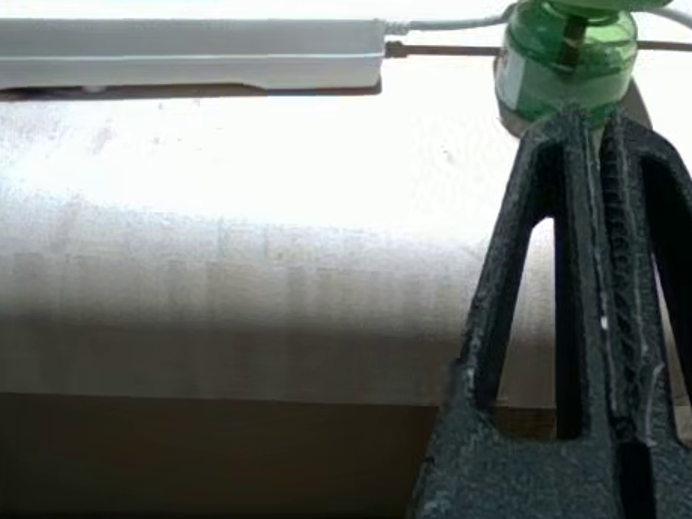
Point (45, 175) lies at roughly 11.7 inches from the camera.
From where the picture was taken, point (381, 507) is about 41.4 inches away.
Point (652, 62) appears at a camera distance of 14.0 inches.
